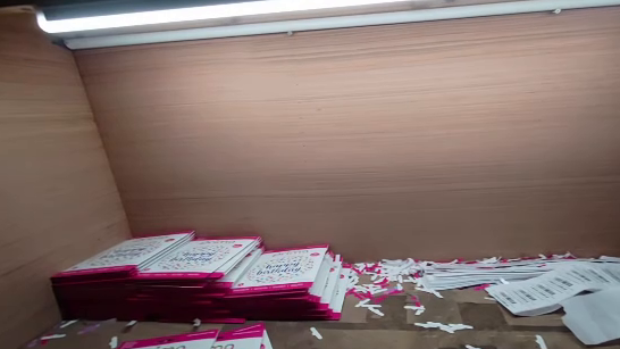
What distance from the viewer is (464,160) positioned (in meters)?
0.620

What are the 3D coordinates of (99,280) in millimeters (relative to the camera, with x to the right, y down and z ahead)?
(-324, 220, 568)

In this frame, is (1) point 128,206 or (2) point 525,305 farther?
(1) point 128,206

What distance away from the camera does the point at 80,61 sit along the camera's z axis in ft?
2.190

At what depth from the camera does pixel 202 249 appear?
2.156 feet

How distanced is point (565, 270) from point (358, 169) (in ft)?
1.377

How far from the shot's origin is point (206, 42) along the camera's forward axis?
62.6 centimetres

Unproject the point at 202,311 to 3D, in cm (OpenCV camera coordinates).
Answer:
(-16.4, 28.1, 54.6)

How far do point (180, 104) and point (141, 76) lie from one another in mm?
88

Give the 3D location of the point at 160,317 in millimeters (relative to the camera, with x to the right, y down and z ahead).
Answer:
(-233, 297, 561)

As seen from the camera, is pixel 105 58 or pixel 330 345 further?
pixel 105 58

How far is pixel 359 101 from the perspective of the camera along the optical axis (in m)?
0.621

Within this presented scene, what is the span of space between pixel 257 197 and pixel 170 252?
0.199 m

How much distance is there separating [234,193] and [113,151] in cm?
24.9

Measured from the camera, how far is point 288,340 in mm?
482

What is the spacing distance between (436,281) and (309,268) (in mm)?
228

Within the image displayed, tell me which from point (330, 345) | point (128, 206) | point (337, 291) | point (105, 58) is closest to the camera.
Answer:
point (330, 345)

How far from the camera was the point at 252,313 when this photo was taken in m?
0.537

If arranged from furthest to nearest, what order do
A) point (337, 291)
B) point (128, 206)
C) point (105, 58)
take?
point (128, 206), point (105, 58), point (337, 291)

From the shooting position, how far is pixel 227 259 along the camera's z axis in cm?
60.3

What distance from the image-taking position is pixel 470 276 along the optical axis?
1.988ft

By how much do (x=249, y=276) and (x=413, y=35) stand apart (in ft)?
1.911
